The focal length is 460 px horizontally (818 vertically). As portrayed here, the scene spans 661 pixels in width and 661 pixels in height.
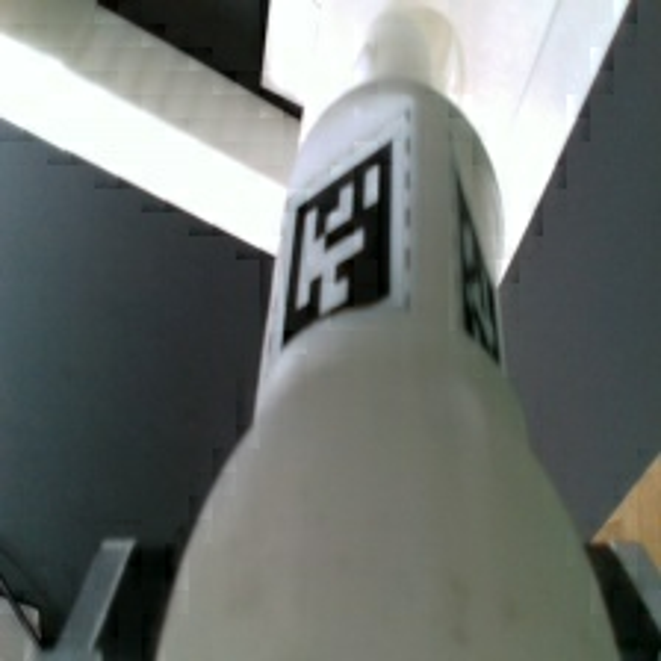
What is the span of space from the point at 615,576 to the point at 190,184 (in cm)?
15.3

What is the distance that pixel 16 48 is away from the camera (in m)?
0.160

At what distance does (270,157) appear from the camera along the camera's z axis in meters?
0.184

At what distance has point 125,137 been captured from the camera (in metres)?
0.172

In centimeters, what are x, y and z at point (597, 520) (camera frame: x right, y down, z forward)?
(17.1, 7.2, 30.5)

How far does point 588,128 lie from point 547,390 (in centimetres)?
9.2

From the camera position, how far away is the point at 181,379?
0.266 m

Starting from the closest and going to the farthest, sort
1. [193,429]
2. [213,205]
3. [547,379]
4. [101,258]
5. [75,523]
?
[213,205], [101,258], [547,379], [193,429], [75,523]

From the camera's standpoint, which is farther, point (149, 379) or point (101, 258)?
point (149, 379)

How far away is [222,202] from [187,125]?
20 millimetres

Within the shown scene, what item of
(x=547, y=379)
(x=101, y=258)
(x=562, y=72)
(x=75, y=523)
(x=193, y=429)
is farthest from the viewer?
(x=75, y=523)

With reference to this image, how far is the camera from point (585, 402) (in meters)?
0.261

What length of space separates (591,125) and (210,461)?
23.2cm

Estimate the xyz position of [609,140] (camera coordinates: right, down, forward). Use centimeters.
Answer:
(11.6, -4.4, 19.8)

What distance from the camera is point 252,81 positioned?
0.637 feet

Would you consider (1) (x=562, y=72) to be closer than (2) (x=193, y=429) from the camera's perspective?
Yes

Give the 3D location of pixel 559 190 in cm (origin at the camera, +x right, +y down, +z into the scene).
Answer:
(10.0, -3.4, 20.9)

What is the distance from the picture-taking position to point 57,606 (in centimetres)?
37.6

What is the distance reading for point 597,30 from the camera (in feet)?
0.488

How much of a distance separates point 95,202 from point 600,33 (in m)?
0.211

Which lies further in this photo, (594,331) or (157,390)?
(157,390)

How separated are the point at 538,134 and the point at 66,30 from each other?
0.170 m

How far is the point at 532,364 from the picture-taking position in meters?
0.251
